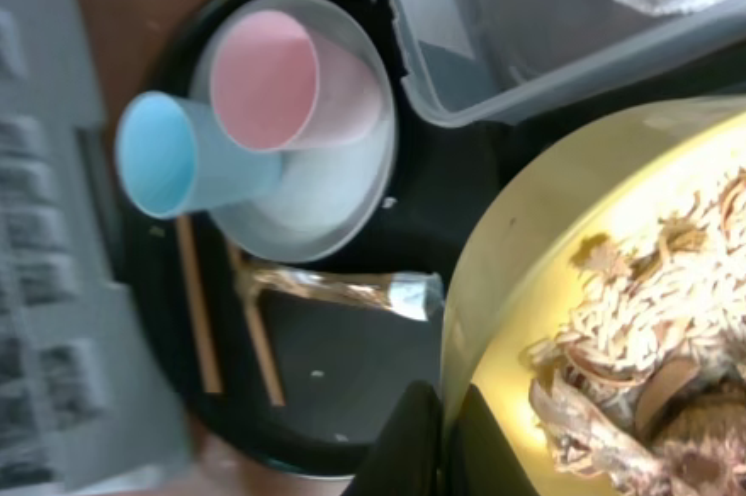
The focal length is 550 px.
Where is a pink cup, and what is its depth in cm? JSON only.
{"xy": [296, 90], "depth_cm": 30.7}
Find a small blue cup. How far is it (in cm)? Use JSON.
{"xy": [175, 186], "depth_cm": 36.8}
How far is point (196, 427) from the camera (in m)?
0.480
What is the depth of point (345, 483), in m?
0.408
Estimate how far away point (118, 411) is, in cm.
44.3
